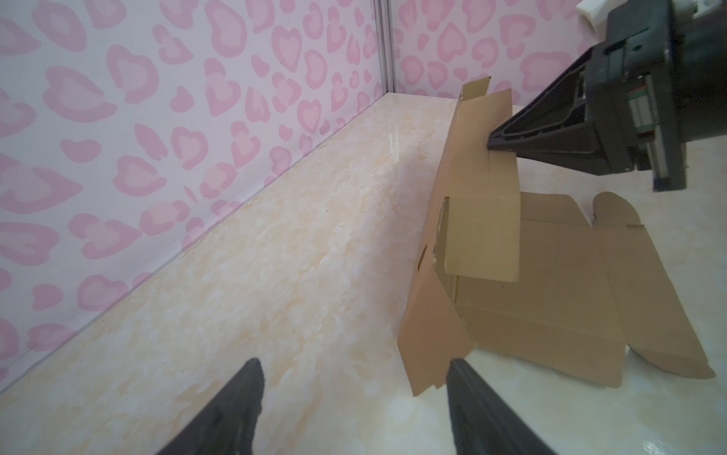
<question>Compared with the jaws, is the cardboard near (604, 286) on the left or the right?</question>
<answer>right</answer>
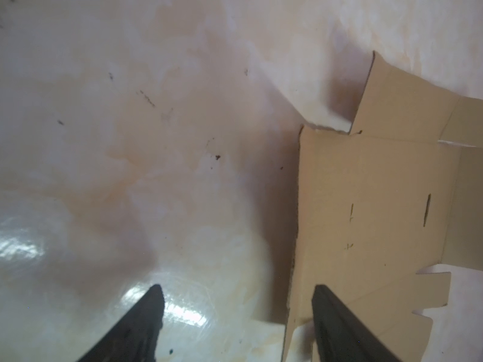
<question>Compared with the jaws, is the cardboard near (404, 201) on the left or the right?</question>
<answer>right</answer>
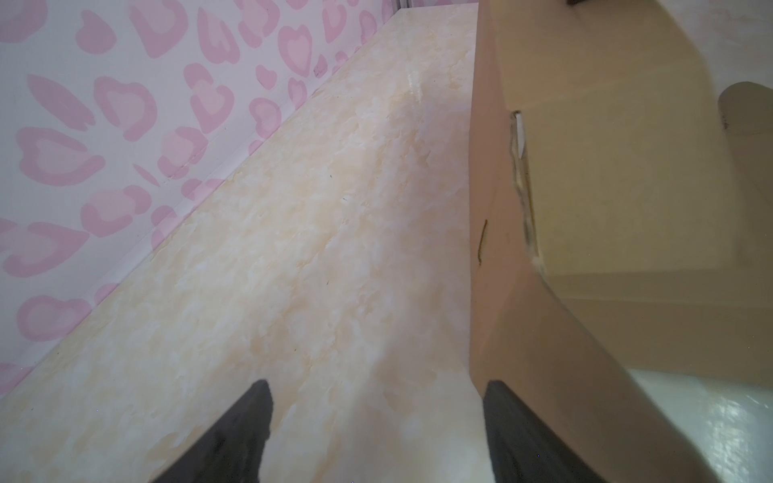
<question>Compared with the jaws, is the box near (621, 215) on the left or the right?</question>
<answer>right</answer>
